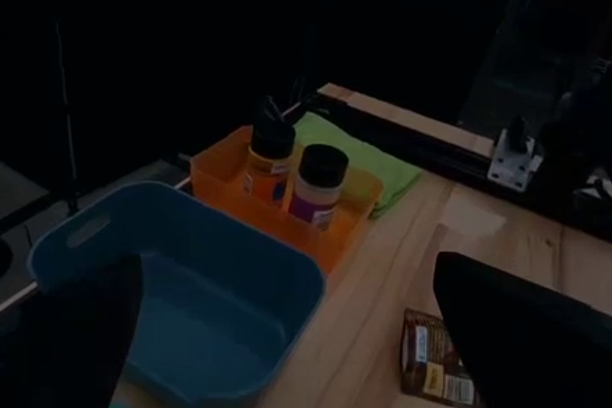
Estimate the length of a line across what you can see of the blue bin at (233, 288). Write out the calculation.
Actual span ≈ 21.3 cm
Edge pixels: (70, 218), (281, 361)
Span in pixels = √((281 − 70)² + (361 − 218)²) = 255 px
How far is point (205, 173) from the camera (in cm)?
50.2
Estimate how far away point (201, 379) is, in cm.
35.9
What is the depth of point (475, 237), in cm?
55.0
